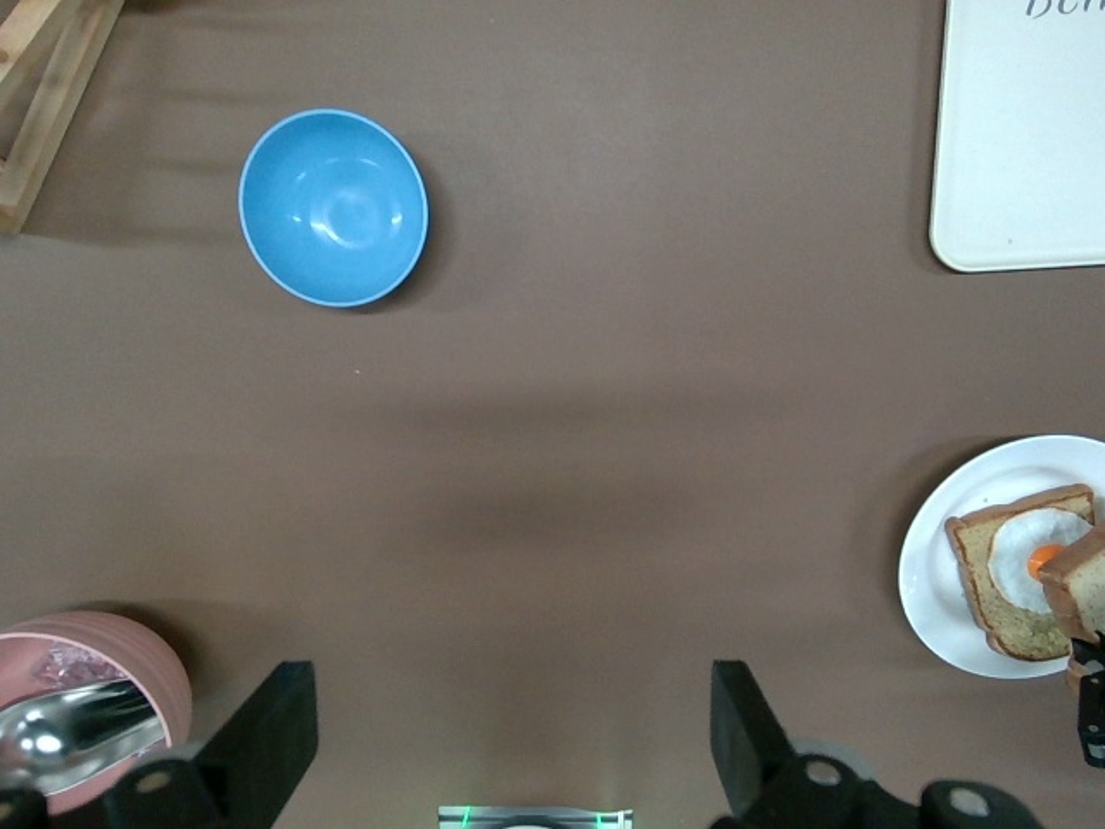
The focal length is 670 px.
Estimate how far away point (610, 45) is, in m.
0.496
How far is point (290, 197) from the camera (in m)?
0.515
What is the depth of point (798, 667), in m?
0.620
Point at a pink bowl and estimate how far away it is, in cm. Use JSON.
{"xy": [125, 643], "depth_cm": 56.9}
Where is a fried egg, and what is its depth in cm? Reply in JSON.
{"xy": [1033, 534], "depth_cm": 55.5}
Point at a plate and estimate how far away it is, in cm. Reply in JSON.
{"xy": [1014, 470], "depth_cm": 56.0}
